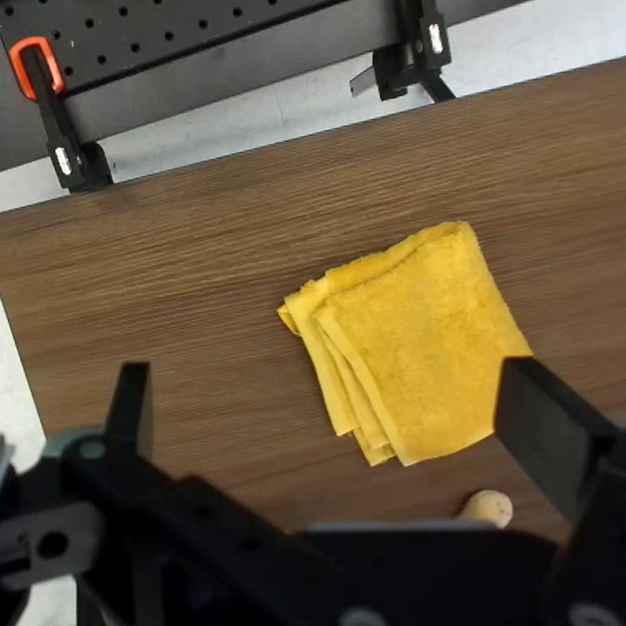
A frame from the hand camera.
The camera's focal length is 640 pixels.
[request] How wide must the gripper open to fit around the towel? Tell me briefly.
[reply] About 7.0 inches, judging by the image.
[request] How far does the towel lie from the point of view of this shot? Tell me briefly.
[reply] About 21.9 inches.
